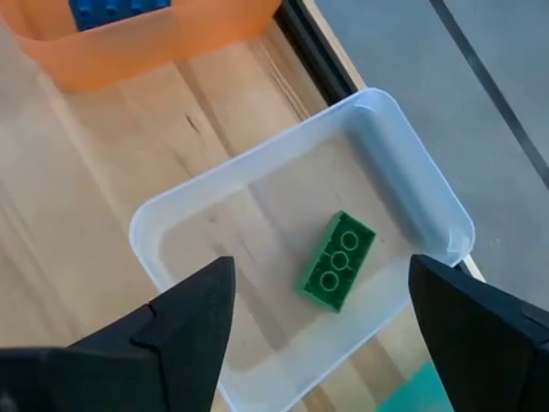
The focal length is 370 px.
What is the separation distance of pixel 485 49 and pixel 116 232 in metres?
1.846

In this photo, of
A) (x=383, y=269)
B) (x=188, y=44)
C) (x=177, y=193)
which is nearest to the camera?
(x=177, y=193)

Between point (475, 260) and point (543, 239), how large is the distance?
14.95 inches

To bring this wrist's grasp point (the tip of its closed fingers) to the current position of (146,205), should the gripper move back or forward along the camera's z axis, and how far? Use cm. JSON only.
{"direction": "forward", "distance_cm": 8.0}

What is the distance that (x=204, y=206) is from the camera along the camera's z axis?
0.264 meters

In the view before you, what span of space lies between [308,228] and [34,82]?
0.694 ft

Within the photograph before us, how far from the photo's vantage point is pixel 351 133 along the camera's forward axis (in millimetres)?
298

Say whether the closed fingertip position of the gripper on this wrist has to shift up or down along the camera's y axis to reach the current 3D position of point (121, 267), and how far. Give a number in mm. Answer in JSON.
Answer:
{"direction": "down", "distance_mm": 21}

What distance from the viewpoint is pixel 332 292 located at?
0.823ft

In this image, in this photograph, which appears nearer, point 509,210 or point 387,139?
point 387,139

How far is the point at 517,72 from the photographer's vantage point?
63.75 inches

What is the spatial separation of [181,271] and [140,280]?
2.6 cm

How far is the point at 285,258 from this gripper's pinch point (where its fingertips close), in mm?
163

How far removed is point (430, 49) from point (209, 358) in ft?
5.599

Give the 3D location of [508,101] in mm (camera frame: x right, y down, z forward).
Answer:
(1023, -458, 1564)

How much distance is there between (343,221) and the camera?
265mm

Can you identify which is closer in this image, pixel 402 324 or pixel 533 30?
pixel 402 324

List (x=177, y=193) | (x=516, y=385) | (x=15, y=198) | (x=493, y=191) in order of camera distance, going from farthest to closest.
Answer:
(x=493, y=191) → (x=15, y=198) → (x=177, y=193) → (x=516, y=385)

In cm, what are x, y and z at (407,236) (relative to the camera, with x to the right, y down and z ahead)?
(10.8, 2.5, 29.5)

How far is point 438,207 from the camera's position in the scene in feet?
0.841

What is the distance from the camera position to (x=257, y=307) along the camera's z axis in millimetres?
259

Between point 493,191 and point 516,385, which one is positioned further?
point 493,191

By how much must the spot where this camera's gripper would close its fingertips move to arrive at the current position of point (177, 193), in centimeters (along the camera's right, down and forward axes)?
(-6.7, -2.5, 9.2)

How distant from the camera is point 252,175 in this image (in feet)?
0.907

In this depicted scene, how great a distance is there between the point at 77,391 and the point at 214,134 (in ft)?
0.811

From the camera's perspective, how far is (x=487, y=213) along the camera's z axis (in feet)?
4.592

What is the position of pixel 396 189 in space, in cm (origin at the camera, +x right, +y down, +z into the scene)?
(9.6, -1.3, 28.7)
